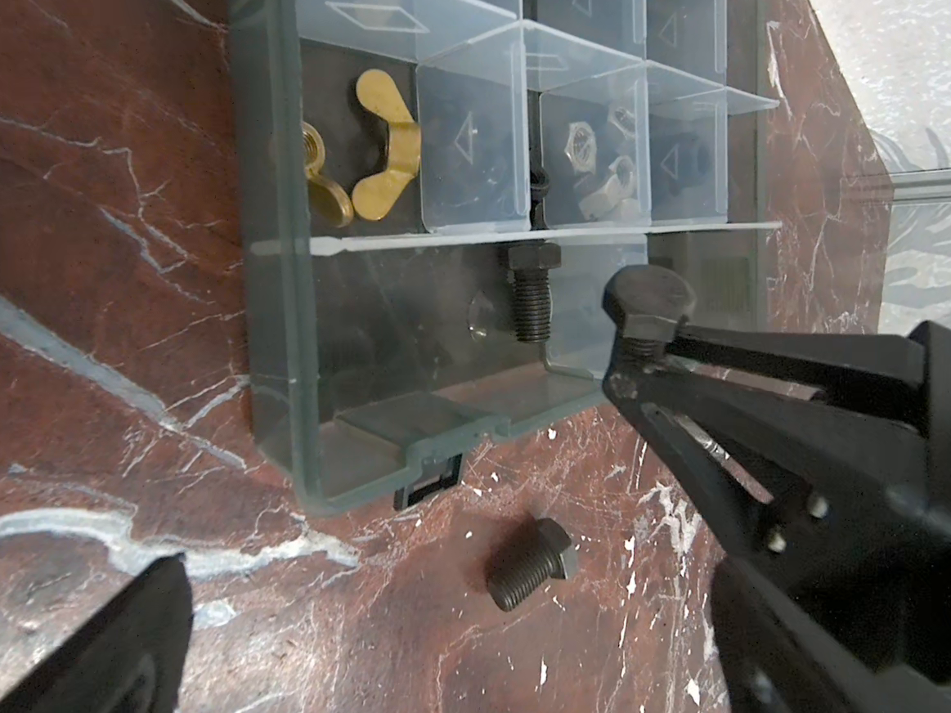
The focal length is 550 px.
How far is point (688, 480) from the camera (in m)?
0.18
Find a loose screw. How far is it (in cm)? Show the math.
Pixel: (527, 575)
Edge pixels: (487, 585), (571, 539)
Apparent span = sqrt((571 - 487)**2 + (585 - 539)**2) = 96 px
Actual span ~ 4.3 cm
Distance from the camera = focal length * actual span / apparent span = 550 * 4.3 / 96 = 24.6 cm
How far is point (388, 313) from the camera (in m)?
0.21
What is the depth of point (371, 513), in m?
0.21
